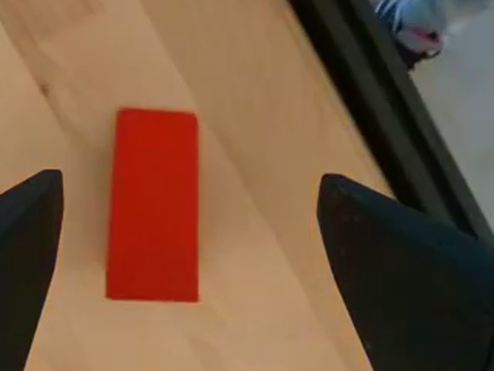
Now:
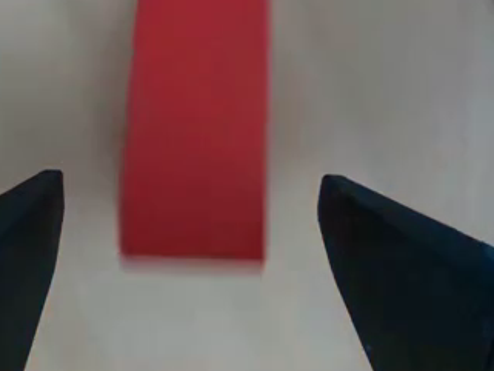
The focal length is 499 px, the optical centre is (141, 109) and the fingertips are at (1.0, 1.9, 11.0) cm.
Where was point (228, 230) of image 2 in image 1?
[177, 278]
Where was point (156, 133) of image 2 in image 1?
[125, 215]
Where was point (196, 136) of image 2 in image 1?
[150, 217]
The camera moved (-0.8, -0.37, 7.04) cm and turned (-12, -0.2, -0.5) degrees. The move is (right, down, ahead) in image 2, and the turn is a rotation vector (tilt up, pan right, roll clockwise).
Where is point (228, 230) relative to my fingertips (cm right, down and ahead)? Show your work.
Match in image 1: (177, 278)
Lens distortion: small
Corrected for the turn = (177, 278) rotated by (12, 0.2, 0.5) degrees = (176, 168)
Shift in y = 168 − 230 = -62 px
Pixels from centre = 168 − 109 = 59 px
Depth = (focal length × move down − pixels from centre × move ahead) / shift = (499 × (-0.37) − 59 × 7.04) / (-62) = (-184.63 − 415.36) / (-62) = -599.99 / (-62) = 9.7 cm
Right of the camera = (x − centre x) × depth / focal length = (228 − 141) × 9.7 / 499 = 1.7 cm
Down from the camera = (y − centre y) × depth / focal length = (230 − 109) × 9.7 / 499 = 2.4 cm
From the fingertips = (right, down, depth) − fingertips = (1.7, 2.4, 9.7) − (1.0, 1.9, 11.0) = (0.7, 0.5, -1.3) cm
Would the fingertips close on that exact spot? yes
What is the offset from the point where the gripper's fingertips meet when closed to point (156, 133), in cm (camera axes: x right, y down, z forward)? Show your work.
Match in image 1: (125, 215)
Lens distortion: small
Corrected for the turn = (125, 215) rotated by (12, 0.2, 0.5) degrees = (127, 109)
Shift in x = 127 − 156 = -29 px
Pixels from centre = 127 − 141 = -14 px
Depth = (focal length × move right − pixels from centre × move ahead) / shift = (499 × (-0.8) − (-14) × 7.04) / (-29) = (-399.2 − (-98.56)) / (-29) = -300.64 / (-29) = 10.4 cm
Right of the camera = (x − centre x) × depth / focal length = (156 − 141) × 10.4 / 499 = 0.3 cm
Down from the camera = (y − centre y) × depth / focal length = (133 − 109) × 10.4 / 499 = 0.5 cm
From the fingertips = (right, down, depth) − fingertips = (0.3, 0.5, 10.4) − (1.0, 1.9, 11.0) = (-0.7, -1.4, -0.6) cm
Would the fingertips close on that exact spot? maybe
